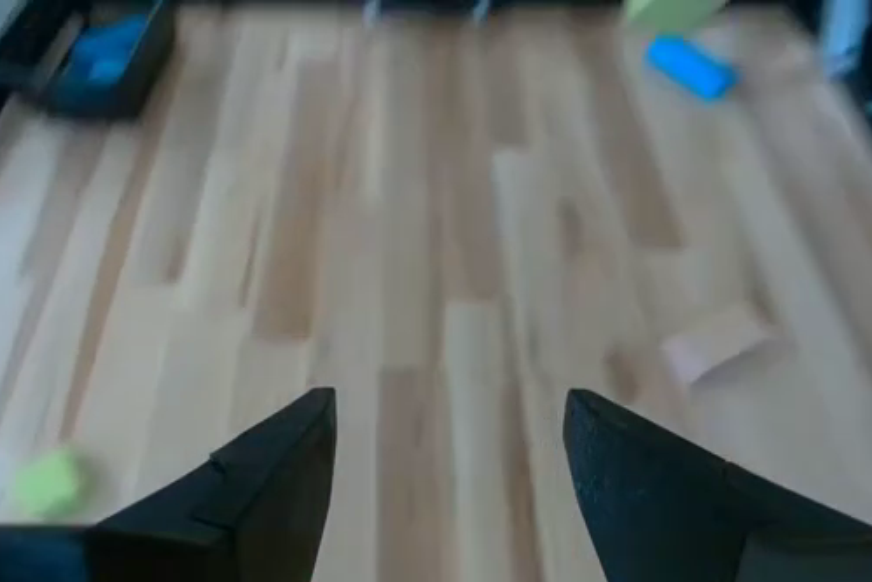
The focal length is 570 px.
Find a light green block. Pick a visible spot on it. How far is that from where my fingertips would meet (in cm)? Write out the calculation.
Where the fingertips would meet: at (460, 418), depth ≈ 11.0 cm
Light green block: at (48, 488), depth ≈ 30.0 cm
Forward = object depth − fingertip depth = 30.0 − 11.0 = 19.0 cm
Right of the fingertips ≈ -20.2 cm
Down from the fingertips ≈ 7.1 cm
Total distance = √(forward² + right² + down²) = √(19.0² + (-20.2)² + 7.1²) = 28.6 cm
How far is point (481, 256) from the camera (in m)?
0.403
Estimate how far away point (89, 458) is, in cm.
32.4
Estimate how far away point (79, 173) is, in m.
0.440
